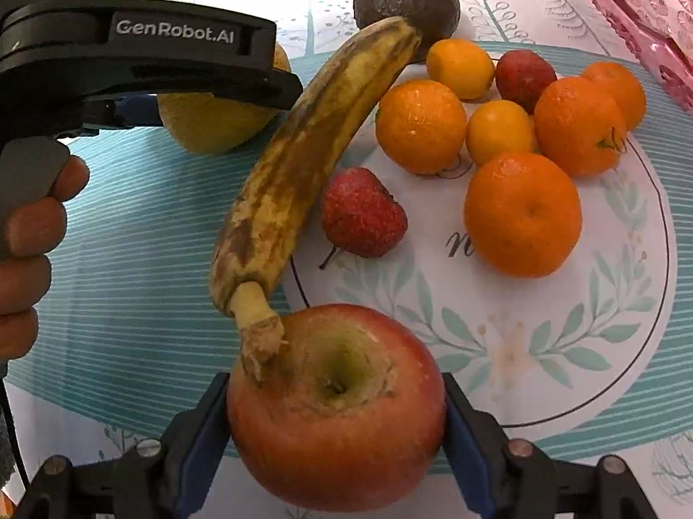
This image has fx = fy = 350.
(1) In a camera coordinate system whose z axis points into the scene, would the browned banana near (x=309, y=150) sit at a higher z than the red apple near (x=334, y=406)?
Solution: Yes.
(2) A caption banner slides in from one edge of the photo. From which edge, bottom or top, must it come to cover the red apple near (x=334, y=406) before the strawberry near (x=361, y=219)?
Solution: Bottom.
